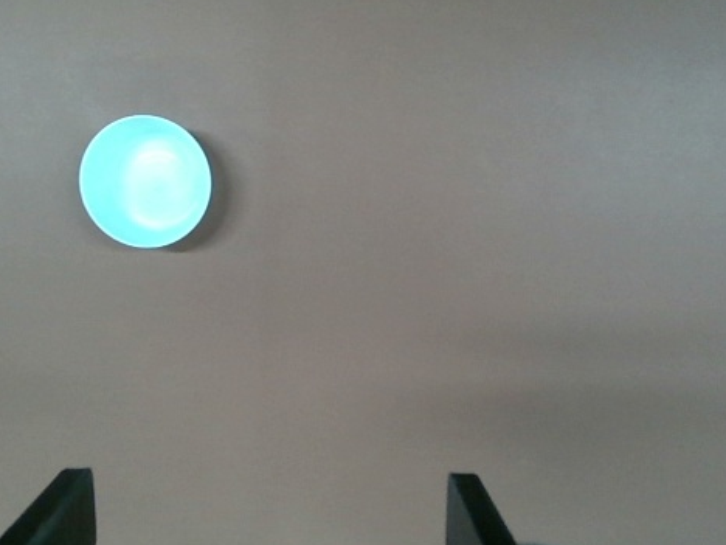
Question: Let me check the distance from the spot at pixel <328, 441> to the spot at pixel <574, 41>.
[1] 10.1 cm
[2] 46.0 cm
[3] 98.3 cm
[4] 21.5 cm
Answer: 2

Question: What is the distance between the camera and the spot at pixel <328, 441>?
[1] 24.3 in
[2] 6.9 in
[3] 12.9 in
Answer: 1

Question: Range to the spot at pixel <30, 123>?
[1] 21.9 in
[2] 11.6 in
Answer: 1

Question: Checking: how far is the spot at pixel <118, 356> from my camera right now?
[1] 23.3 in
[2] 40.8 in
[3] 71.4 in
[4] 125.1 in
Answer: 1

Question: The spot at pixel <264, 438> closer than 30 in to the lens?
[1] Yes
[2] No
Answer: 1

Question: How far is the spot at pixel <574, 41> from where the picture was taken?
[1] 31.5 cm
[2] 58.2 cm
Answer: 2

